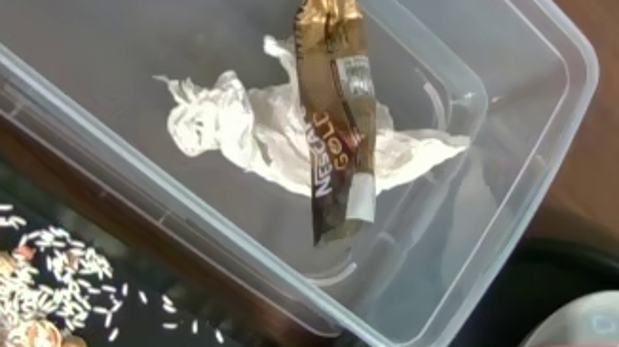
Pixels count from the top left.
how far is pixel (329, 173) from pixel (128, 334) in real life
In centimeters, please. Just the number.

12.6

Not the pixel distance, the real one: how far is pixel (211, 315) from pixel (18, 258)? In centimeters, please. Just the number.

9.4

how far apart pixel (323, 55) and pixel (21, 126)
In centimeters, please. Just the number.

15.1

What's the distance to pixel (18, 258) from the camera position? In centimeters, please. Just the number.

29.6

